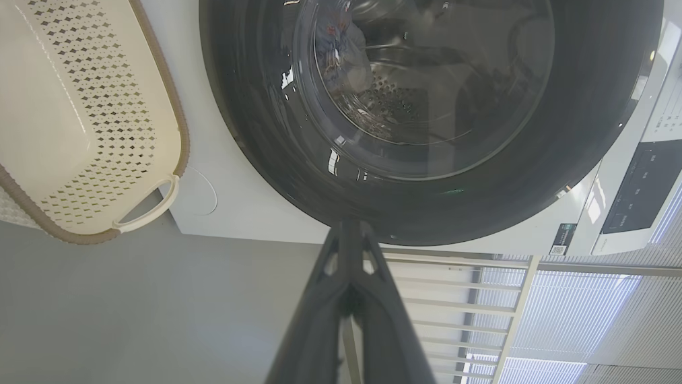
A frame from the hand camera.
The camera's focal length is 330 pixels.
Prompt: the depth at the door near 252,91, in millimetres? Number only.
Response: 388

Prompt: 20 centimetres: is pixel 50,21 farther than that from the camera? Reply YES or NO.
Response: YES

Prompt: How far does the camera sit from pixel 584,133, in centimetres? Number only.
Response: 33.1

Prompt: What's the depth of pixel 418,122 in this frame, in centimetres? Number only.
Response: 43.5

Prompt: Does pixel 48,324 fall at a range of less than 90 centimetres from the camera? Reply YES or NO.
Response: YES

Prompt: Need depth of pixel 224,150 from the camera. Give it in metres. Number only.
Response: 0.494

